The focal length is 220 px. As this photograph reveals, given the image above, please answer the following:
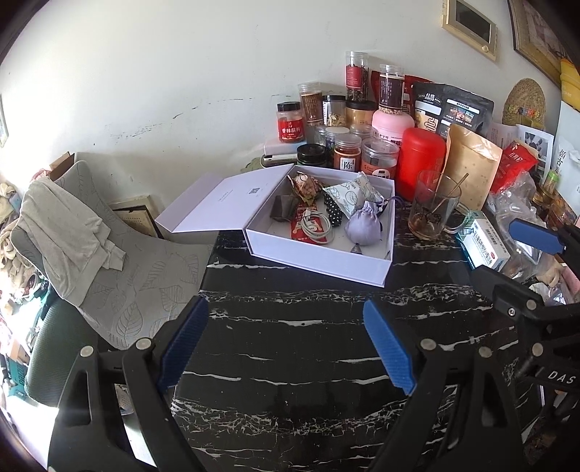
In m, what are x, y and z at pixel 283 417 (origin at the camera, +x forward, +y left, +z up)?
(0.197, 0.004, -0.215)

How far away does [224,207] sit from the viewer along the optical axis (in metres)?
0.434

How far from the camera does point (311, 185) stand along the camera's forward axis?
1.451ft

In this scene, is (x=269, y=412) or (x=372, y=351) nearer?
(x=269, y=412)

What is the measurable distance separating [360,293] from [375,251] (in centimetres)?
8.6

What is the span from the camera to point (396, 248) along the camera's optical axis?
0.365 metres

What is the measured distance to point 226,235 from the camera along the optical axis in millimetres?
430

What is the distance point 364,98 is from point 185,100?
51.4cm

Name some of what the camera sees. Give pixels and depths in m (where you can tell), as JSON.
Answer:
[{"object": "crinkled patterned wrapper", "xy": [305, 185], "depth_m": 0.438}, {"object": "lilac drawstring cloth bag", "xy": [363, 225], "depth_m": 0.356}, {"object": "black dotted strip", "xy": [334, 212], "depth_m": 0.409}, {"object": "coiled white cable", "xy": [315, 228]}, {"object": "pale grey garment", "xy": [62, 232]}, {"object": "white printed pouch", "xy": [352, 192], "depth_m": 0.399}]

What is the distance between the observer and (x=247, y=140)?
0.630m

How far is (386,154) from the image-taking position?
0.409 meters

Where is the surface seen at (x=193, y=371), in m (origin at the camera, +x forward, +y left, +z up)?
(0.241, 0.127, -0.187)

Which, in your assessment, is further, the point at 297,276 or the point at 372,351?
the point at 297,276

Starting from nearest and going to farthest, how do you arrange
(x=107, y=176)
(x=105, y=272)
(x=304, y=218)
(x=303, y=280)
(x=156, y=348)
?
1. (x=156, y=348)
2. (x=303, y=280)
3. (x=304, y=218)
4. (x=105, y=272)
5. (x=107, y=176)

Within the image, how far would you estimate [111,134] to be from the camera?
58.4 centimetres

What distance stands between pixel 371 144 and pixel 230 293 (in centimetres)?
41.0

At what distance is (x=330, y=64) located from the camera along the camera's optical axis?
0.458m

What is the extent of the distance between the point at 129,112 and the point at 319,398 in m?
0.904
